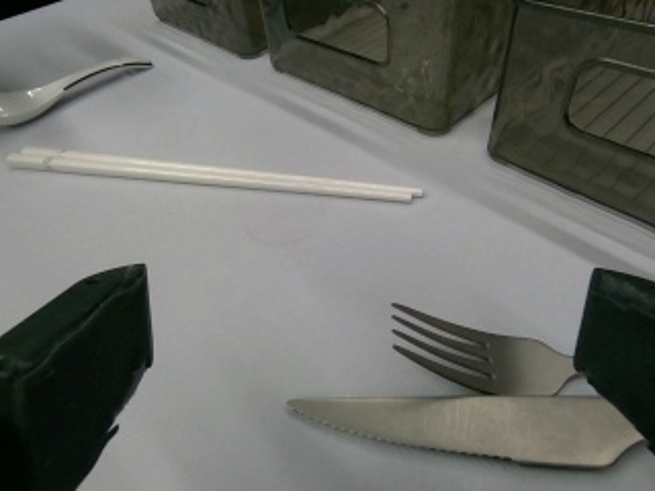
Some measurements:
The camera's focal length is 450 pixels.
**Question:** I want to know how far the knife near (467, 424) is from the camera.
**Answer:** 143 millimeters from the camera.

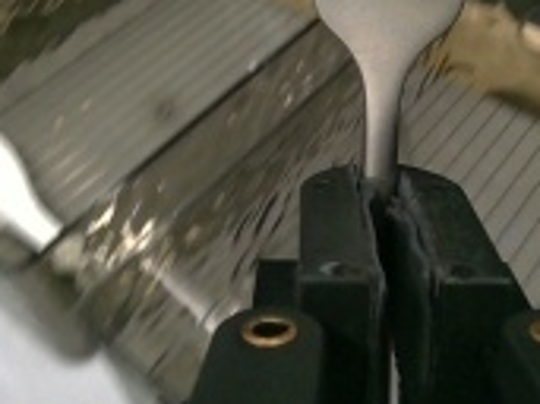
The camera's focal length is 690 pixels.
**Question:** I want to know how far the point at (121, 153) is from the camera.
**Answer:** 361 millimeters from the camera.

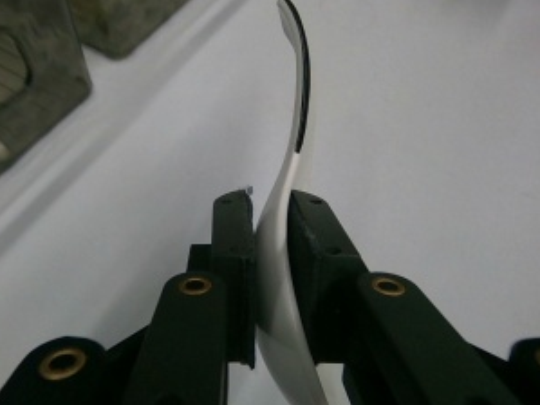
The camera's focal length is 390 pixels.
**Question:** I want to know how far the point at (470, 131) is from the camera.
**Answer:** 232 millimeters from the camera.

